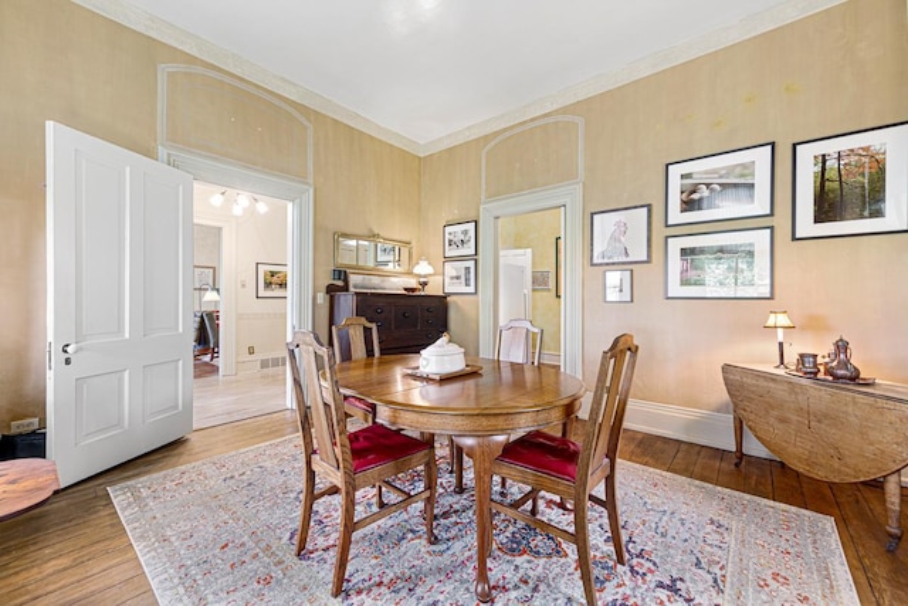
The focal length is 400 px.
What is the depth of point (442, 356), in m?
2.06
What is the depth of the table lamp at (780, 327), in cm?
260.7
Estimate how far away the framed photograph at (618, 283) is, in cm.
357.8
